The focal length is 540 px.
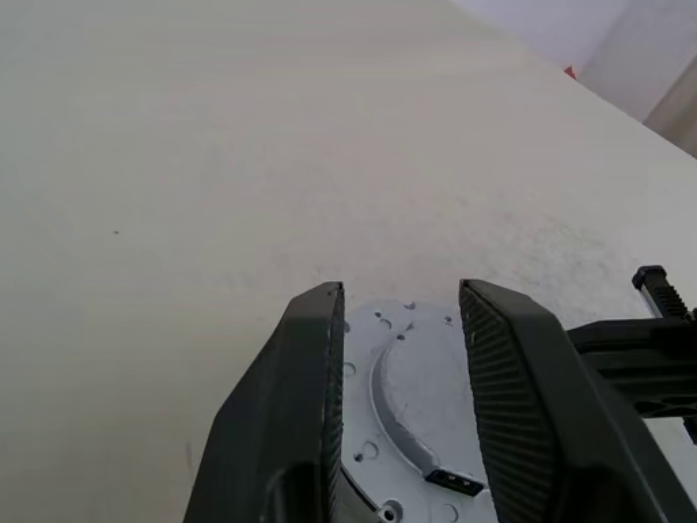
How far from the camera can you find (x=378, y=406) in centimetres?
15.8

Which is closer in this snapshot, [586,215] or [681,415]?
[681,415]

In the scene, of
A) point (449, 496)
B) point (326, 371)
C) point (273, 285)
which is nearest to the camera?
point (326, 371)

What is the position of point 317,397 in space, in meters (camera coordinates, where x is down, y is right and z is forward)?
(0.017, -0.004, 0.066)

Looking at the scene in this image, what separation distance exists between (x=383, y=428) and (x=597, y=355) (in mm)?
83

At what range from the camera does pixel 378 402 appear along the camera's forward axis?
158mm

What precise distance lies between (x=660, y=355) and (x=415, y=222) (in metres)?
0.153

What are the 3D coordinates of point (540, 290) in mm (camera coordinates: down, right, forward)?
(16, 108, 305)

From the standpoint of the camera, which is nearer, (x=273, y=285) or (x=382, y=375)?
(x=382, y=375)

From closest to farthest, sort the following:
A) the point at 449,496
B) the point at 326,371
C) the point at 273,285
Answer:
the point at 326,371
the point at 449,496
the point at 273,285

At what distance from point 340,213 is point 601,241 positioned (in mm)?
195

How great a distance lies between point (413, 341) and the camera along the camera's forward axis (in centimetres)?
17.6

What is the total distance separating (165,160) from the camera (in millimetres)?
267

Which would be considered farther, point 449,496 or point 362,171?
point 362,171

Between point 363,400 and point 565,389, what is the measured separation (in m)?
0.101

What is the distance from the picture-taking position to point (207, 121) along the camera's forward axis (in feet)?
1.000

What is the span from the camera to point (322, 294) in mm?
93

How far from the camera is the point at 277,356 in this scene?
7.3cm

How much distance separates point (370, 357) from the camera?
0.563 feet

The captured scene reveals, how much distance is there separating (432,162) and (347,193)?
0.288 ft

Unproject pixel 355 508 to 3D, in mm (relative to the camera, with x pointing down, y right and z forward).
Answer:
(68, 2, 147)

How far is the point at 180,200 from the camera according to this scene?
0.252 metres

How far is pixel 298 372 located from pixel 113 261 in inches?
6.64
